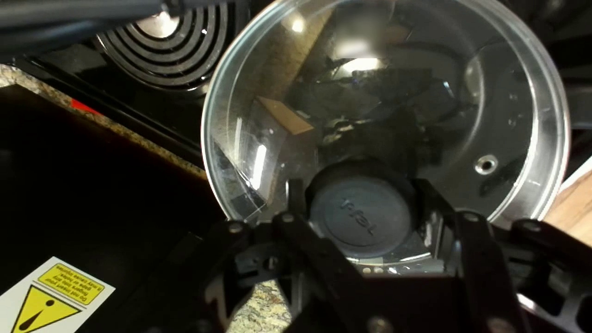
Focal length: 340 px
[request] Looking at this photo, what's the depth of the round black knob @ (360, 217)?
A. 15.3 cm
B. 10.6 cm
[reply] A
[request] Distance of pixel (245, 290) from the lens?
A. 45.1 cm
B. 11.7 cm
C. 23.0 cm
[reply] B
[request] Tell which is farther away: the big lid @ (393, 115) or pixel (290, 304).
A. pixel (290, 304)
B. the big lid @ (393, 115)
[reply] B
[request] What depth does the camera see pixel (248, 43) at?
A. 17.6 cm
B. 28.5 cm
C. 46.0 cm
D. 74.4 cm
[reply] A
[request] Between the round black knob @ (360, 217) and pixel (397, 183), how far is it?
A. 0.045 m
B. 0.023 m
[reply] B
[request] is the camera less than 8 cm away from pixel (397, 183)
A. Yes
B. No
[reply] B
